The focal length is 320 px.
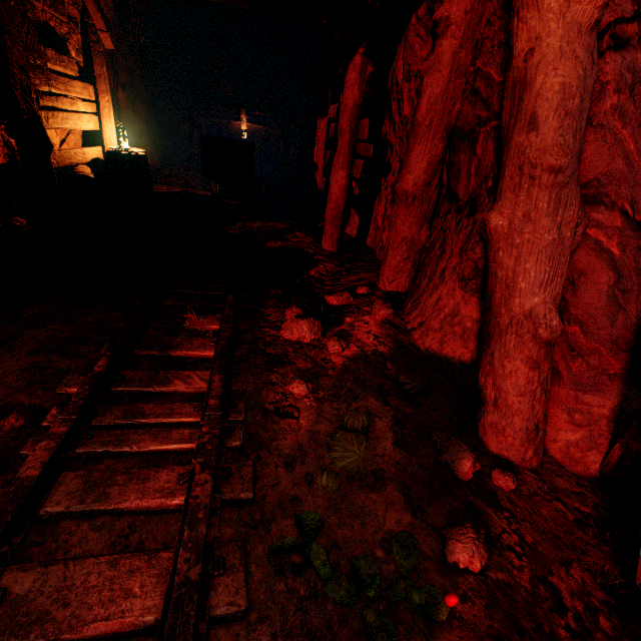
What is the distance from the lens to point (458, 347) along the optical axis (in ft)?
8.30

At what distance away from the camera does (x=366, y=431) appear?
1860 mm

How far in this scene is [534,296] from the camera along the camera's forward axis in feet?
5.93

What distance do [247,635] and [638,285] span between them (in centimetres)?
261

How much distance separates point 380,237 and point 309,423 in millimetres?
4064

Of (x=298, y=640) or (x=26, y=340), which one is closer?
(x=298, y=640)

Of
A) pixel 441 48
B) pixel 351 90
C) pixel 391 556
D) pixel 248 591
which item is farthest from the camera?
pixel 351 90

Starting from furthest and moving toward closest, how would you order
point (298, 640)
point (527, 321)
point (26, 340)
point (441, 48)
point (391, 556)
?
1. point (441, 48)
2. point (26, 340)
3. point (527, 321)
4. point (391, 556)
5. point (298, 640)

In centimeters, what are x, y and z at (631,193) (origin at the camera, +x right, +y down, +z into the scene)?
(185, -75, 190)

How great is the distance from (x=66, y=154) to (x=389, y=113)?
17.2 feet

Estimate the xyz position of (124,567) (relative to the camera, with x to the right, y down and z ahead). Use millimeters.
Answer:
(-731, 922, 1197)

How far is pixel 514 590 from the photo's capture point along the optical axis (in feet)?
4.47

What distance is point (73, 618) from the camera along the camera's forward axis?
1058mm

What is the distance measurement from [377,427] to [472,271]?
1486mm

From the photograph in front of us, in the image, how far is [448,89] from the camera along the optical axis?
276 centimetres

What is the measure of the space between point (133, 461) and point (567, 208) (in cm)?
268

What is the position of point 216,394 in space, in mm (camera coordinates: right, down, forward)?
(-626, 445, 1936)

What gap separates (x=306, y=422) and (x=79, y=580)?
118 cm

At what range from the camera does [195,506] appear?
1337 mm

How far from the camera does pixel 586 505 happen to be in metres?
1.73

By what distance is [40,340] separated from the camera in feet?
7.77

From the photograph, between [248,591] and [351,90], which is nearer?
[248,591]

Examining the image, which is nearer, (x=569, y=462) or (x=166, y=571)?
(x=166, y=571)
